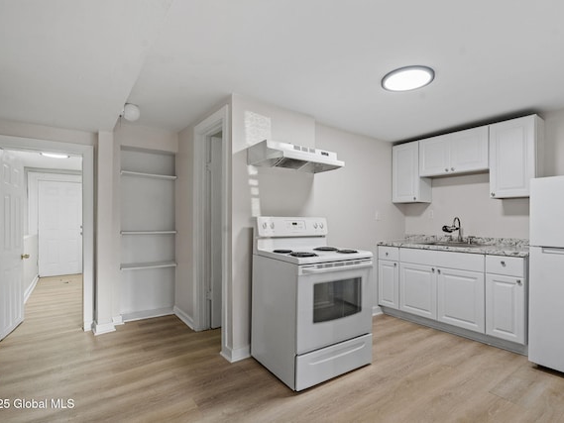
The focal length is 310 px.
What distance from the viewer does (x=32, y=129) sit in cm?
302

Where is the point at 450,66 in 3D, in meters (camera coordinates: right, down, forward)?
(1.20, -1.03, 2.14)

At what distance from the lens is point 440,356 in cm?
266

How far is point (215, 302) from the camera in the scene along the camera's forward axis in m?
3.43

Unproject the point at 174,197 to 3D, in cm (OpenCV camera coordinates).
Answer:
(-140, -18, 404)

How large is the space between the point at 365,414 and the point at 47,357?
2646 mm

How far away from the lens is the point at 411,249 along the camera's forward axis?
3484 millimetres

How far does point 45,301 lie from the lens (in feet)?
14.6

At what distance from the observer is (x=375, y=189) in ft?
13.0

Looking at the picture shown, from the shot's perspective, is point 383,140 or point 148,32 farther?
point 383,140

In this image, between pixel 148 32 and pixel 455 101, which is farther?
pixel 455 101

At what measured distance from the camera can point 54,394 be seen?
2.11 meters

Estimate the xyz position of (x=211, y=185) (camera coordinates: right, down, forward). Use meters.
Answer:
(-0.78, -0.29, 3.44)

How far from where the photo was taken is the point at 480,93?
8.41ft

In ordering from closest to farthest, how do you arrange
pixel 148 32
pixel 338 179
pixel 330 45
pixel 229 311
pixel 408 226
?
pixel 148 32 < pixel 330 45 < pixel 229 311 < pixel 338 179 < pixel 408 226

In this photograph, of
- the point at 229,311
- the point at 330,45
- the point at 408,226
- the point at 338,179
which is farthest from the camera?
the point at 408,226

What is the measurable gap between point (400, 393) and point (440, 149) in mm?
2733

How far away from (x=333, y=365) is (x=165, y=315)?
245 centimetres

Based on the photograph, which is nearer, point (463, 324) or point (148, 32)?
point (148, 32)

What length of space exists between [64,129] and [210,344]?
2.62 meters

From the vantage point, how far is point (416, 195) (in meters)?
3.85

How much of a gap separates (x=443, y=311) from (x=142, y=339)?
3102mm

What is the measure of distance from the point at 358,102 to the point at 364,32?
1096 millimetres
